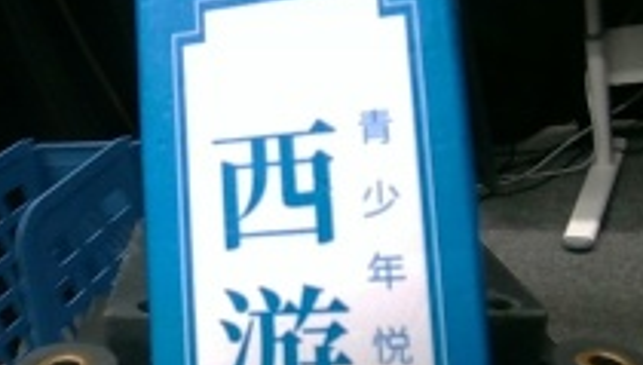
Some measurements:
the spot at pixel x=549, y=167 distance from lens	7 ft
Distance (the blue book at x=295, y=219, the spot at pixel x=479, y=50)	6 ft
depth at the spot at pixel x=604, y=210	6 ft
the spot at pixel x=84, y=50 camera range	5 ft
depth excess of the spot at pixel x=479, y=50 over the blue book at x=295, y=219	6 ft
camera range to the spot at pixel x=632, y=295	5 ft
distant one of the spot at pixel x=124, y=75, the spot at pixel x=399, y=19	the spot at pixel x=124, y=75
